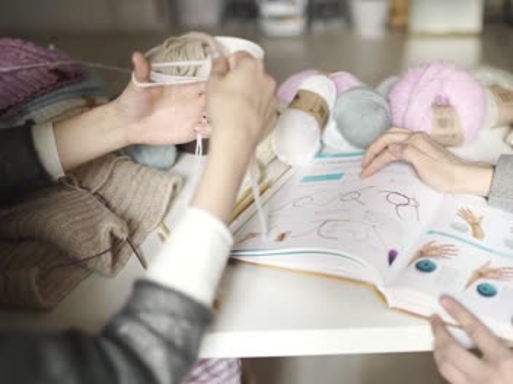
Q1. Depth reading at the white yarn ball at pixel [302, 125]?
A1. From the lens, the white yarn ball at pixel [302, 125] is about 113.4cm away.

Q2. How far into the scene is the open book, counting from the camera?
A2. From where the picture was taken, the open book is about 95.3cm away.

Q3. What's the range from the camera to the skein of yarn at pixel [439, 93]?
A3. The picture puts the skein of yarn at pixel [439, 93] at a depth of 121.5cm.

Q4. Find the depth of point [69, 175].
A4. Point [69, 175] appears at a camera distance of 105.7cm.

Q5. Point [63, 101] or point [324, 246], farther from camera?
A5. From the camera's viewpoint, the farther of point [63, 101] and point [324, 246] is point [63, 101].

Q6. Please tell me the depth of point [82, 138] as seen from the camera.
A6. The depth at point [82, 138] is 104.7cm.

